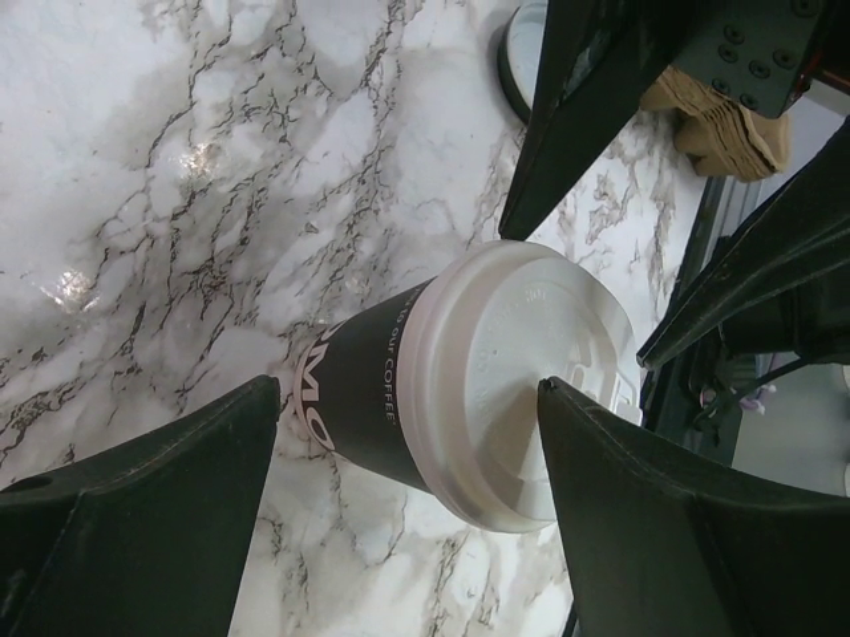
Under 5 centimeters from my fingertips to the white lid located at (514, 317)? yes
